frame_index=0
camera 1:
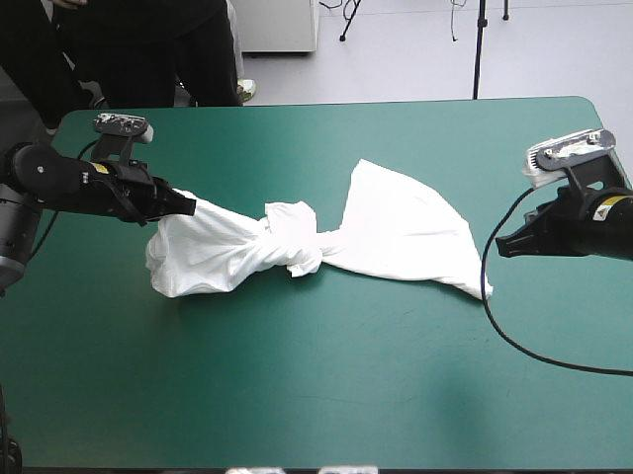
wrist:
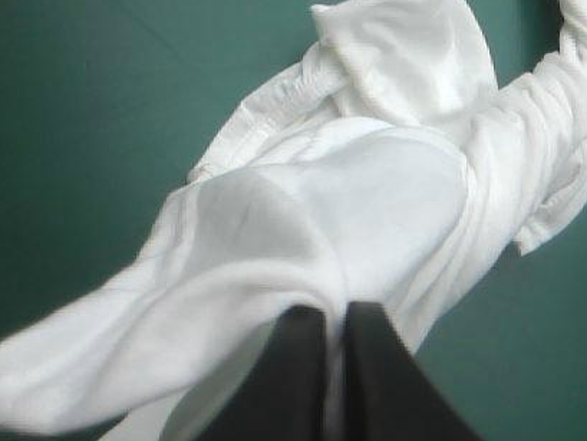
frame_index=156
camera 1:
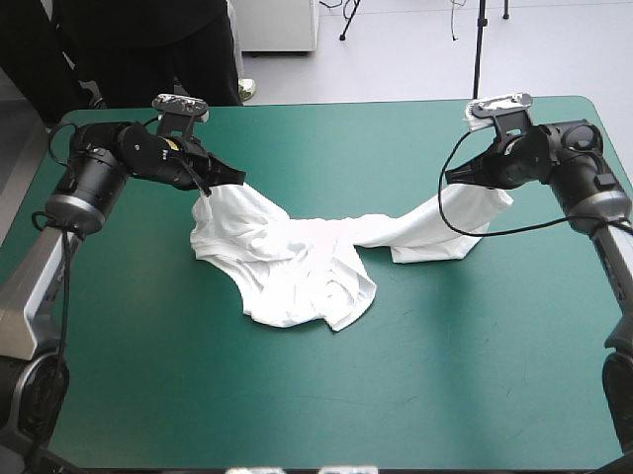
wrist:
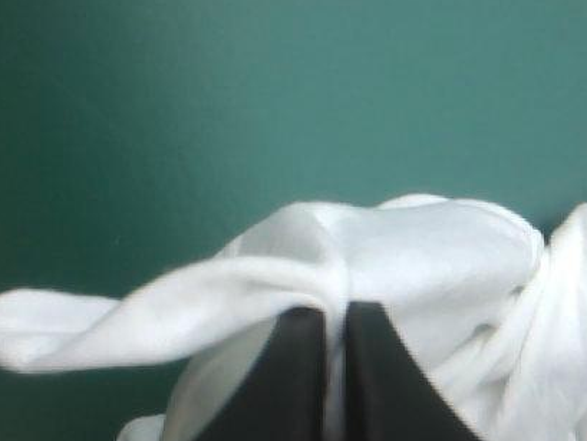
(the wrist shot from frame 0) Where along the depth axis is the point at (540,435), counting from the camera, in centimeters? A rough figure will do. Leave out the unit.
35
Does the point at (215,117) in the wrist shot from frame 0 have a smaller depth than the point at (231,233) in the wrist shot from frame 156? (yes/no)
no
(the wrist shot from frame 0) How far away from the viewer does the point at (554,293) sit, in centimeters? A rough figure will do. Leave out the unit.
37
